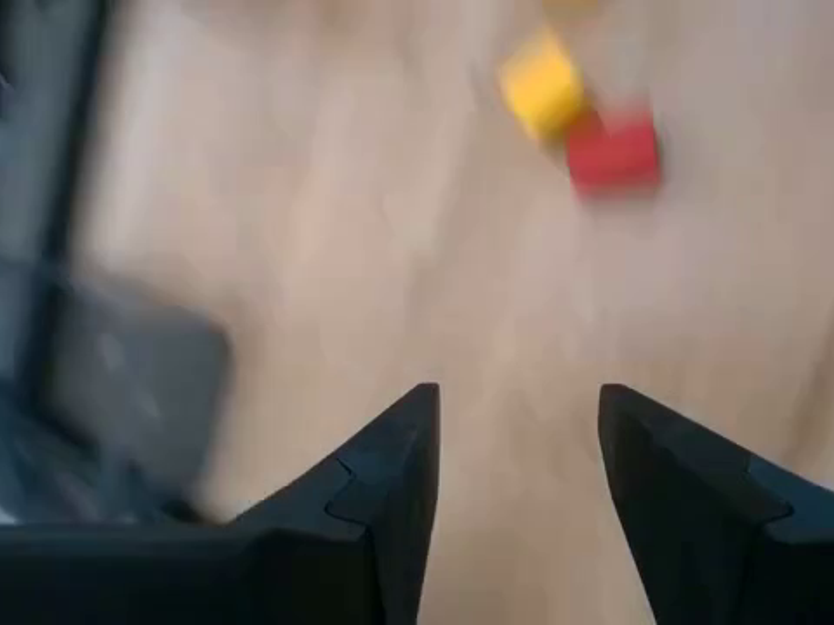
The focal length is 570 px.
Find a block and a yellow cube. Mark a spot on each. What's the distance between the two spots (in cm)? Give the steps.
Block: pixel (610, 144), depth ~ 24.6 cm
Yellow cube: pixel (541, 80), depth ~ 25.0 cm
Gap across the image ~ 4.2 cm
Depth gap = 25.0 - 24.6 = 0.4 cm
Distance = sqrt(gap across the image**2 + depth gap**2) = sqrt(4.2**2 + 0.4**2) = 4.2 cm
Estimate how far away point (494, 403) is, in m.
0.291
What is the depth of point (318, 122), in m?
0.336
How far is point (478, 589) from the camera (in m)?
0.294
